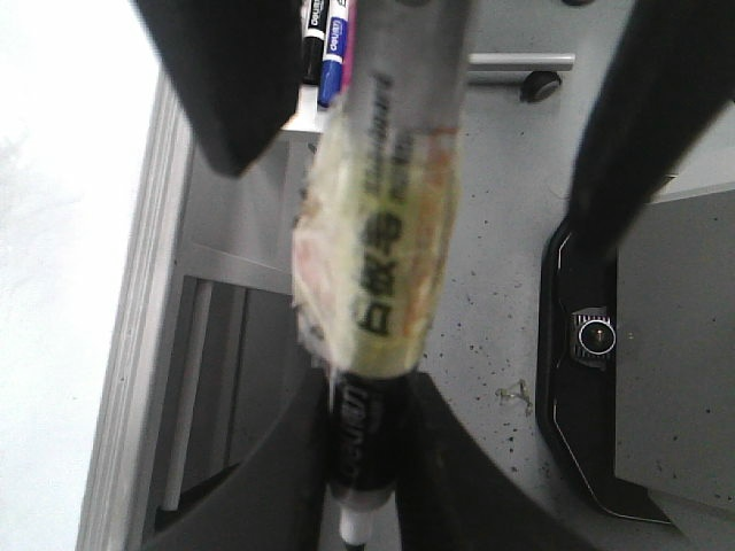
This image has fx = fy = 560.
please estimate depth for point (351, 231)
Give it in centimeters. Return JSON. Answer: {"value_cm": 7.7}
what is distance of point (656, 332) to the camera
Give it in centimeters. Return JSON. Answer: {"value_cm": 67.5}
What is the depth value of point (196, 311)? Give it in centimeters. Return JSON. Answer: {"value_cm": 35.2}
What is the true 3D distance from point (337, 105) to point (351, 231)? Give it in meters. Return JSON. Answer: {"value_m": 0.018}
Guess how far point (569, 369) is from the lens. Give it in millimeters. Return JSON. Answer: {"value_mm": 843}
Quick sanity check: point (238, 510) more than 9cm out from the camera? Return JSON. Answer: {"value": false}
